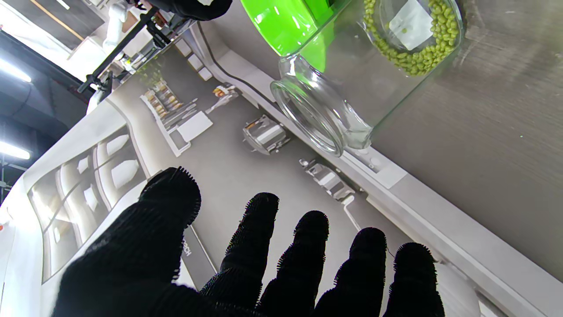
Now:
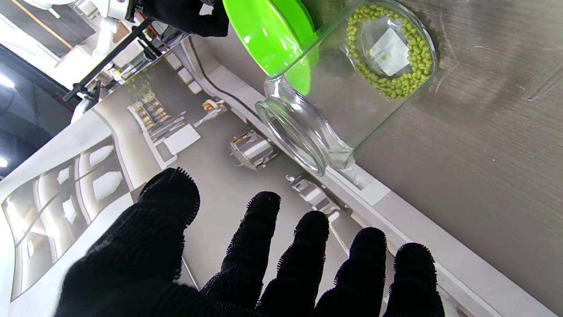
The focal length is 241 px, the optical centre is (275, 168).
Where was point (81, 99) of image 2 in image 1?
[94, 91]
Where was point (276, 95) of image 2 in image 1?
[292, 73]
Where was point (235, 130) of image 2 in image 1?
[247, 116]
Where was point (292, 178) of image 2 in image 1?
[305, 163]
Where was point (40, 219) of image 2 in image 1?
[64, 207]
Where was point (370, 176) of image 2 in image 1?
[386, 159]
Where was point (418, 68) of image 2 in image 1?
[442, 40]
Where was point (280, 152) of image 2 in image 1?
[293, 136]
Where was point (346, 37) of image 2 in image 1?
[363, 10]
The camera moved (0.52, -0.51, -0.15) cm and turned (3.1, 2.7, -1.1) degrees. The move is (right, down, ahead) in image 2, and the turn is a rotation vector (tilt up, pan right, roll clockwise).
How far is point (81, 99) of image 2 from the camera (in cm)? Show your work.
Same point in image 1: (94, 91)
Lens distortion: small
Without the rotation = (94, 91) rotated by (-3.1, -2.7, 1.1) degrees = (80, 99)
Shift in x = 80 - 81 = -1 px, too small to triangulate
Depth by eye ≈ 210.0 cm
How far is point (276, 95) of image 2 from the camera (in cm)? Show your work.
Same point in image 1: (292, 73)
Lens distortion: small
Without the rotation = (292, 73) rotated by (-3.1, -2.7, 1.1) degrees = (282, 88)
Shift in y = 88 - 95 = -7 px, too small to triangulate
Depth by eye ≈ 21.3 cm
